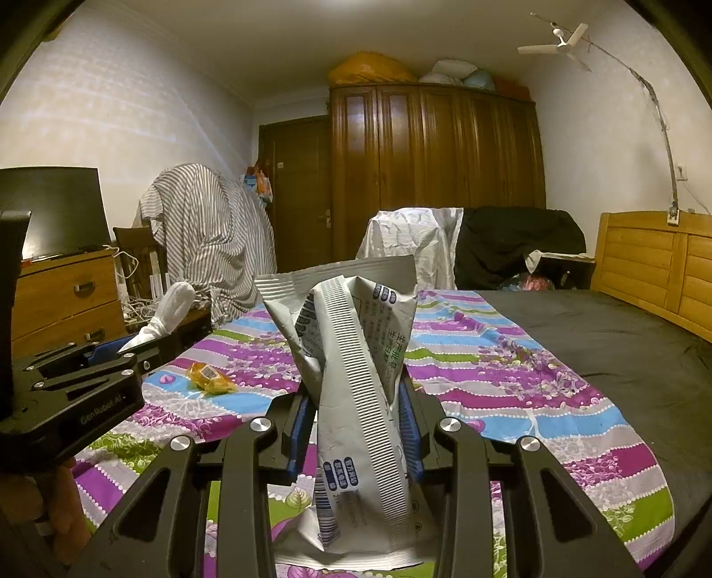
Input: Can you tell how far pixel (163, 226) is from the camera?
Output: 133.0 centimeters
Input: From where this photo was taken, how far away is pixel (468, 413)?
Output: 39.2 centimeters
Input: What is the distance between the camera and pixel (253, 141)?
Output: 252.3 centimeters
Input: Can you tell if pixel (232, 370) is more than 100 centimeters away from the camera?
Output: no
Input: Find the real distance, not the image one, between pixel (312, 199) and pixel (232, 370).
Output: 242.8 centimeters
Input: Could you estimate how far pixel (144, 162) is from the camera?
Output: 115.8 centimeters
